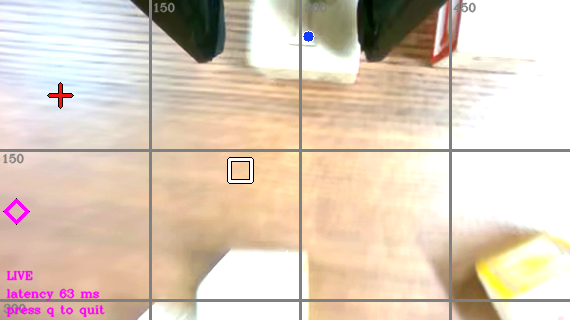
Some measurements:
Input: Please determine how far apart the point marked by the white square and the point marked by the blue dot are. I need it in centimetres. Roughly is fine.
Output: 6 centimetres.
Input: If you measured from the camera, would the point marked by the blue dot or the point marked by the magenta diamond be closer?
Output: The point marked by the blue dot.
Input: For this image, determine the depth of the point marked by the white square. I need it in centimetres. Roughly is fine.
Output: 14 centimetres.
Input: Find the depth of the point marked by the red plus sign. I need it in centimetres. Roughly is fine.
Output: 15 centimetres.
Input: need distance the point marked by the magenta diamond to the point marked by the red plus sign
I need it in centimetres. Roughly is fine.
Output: 5 centimetres.
